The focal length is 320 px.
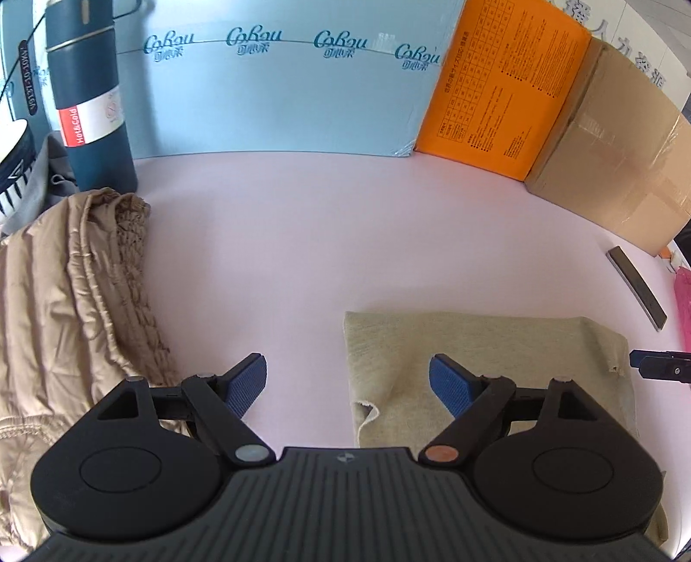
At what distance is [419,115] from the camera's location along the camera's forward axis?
355mm

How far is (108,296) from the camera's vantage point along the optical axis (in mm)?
161

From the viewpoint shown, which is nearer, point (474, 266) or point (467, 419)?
point (467, 419)

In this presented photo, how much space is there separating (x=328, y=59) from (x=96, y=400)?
347mm

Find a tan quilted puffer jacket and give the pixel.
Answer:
(65,303)

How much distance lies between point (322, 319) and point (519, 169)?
1.331 ft

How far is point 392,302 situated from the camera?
0.254 m

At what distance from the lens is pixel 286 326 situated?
8.79 inches

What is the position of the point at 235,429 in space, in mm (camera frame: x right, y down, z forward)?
(-26, 35, 67)

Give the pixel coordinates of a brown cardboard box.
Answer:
[613, 147]

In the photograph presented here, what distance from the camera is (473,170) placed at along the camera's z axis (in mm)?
433

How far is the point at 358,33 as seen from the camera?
257mm

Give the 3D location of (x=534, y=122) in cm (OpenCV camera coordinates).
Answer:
(27.3, -22.9, 37.3)

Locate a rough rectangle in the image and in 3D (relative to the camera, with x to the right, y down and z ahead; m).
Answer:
(475, 346), at (0.102, 0.052, 0.239)

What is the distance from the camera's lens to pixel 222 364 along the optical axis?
19.5 centimetres

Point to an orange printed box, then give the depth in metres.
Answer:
[505,87], 0.340 metres

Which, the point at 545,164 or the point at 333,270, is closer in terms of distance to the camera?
the point at 333,270

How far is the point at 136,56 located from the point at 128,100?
0.170 ft

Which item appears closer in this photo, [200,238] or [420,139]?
[200,238]

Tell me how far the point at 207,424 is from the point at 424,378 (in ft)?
0.569

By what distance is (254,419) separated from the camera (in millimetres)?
178
